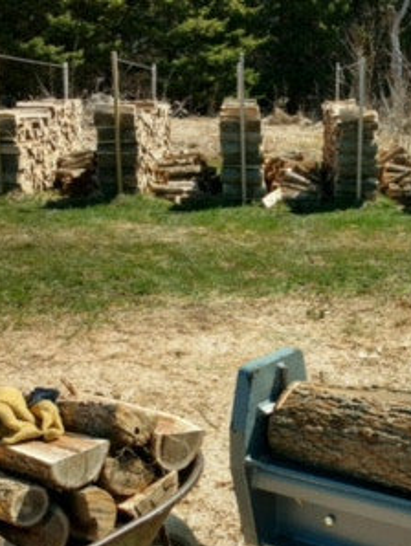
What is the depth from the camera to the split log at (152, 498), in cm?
333.0
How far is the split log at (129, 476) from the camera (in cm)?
335.0
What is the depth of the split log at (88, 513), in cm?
321.3
